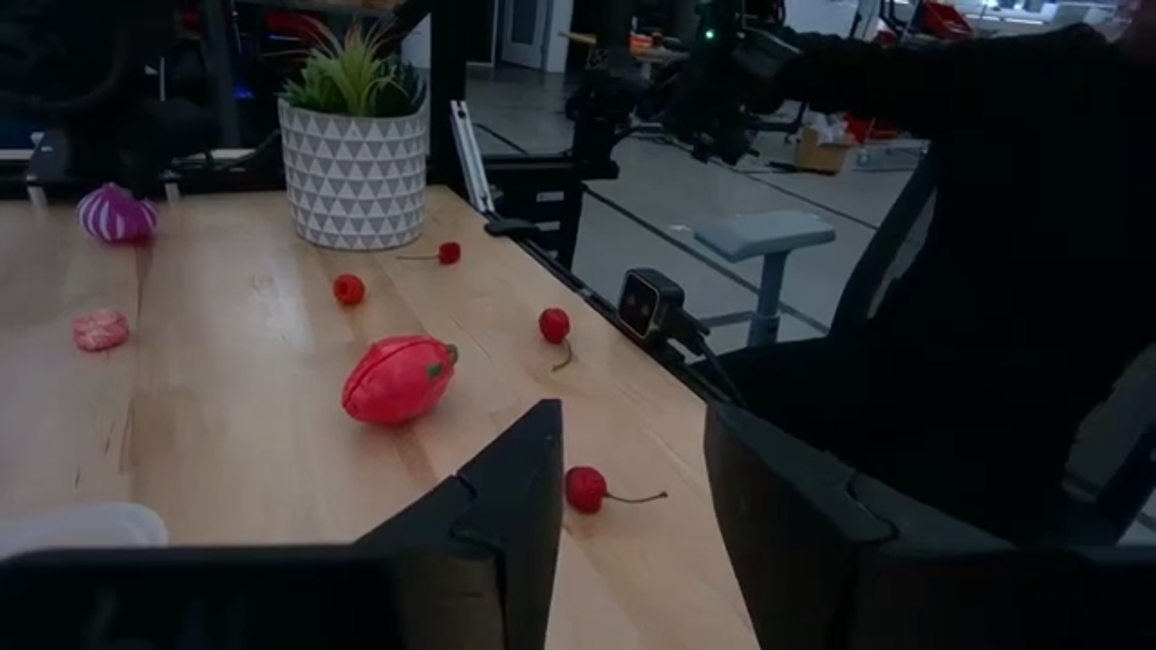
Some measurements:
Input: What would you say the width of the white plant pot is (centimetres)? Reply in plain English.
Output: Around 12.6cm across.
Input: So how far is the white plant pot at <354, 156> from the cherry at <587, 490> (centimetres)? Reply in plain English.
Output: It comes to 38.0cm.
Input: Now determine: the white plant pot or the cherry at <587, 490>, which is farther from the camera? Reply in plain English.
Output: The white plant pot is the farther one.
